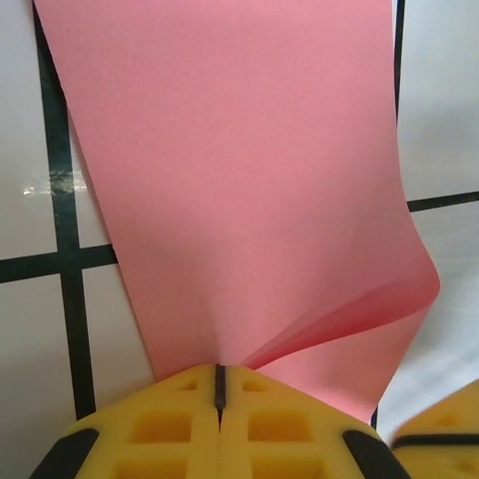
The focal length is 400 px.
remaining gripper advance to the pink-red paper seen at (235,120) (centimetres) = 2
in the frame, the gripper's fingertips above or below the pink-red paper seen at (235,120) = below
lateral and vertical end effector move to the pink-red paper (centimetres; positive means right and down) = [+0, -6]
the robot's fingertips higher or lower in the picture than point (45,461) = higher
